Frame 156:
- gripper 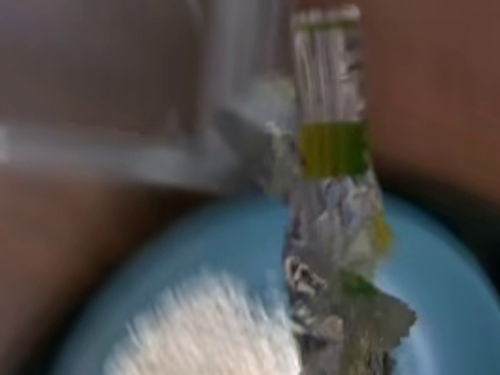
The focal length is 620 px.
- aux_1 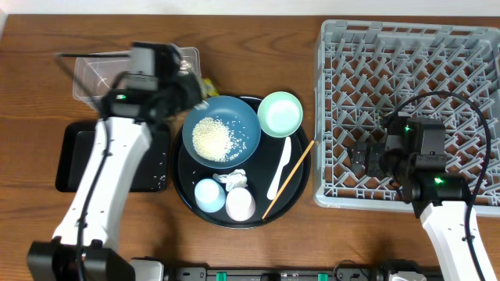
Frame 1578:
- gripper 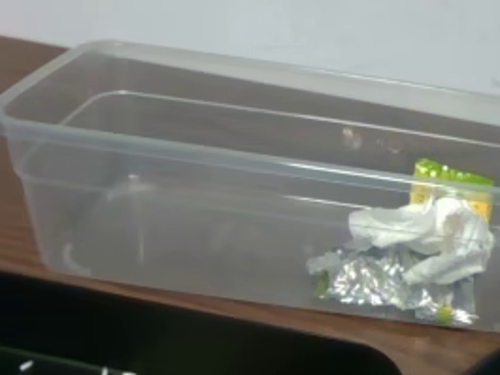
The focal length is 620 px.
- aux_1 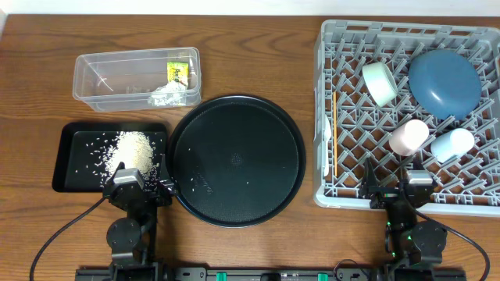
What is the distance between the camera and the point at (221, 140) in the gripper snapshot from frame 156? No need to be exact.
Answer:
~30 centimetres
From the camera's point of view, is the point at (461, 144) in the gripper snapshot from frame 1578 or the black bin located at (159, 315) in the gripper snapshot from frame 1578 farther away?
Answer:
the point at (461, 144) in the gripper snapshot from frame 1578
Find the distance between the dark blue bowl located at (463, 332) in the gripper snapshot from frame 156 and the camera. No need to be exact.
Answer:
~28 centimetres
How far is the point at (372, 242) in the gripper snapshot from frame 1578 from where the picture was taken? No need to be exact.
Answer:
~31 centimetres
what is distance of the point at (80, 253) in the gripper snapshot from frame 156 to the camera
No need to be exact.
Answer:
~28 centimetres
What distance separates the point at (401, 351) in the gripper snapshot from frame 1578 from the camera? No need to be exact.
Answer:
~32 centimetres
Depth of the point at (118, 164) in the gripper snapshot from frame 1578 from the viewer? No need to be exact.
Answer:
~32 centimetres
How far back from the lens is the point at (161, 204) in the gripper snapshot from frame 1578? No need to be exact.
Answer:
~33 centimetres
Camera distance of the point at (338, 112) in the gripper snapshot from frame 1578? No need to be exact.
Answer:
~41 centimetres
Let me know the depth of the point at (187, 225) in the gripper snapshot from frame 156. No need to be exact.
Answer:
~28 centimetres
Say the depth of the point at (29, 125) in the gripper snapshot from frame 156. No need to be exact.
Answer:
~28 centimetres
